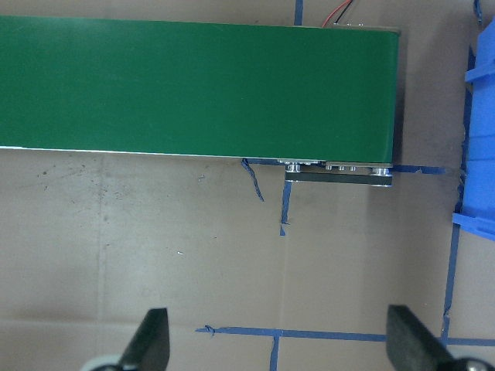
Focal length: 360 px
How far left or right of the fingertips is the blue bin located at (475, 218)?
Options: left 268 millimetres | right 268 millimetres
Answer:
right 268 millimetres
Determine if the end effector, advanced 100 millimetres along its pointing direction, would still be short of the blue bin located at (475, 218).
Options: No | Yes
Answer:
Yes
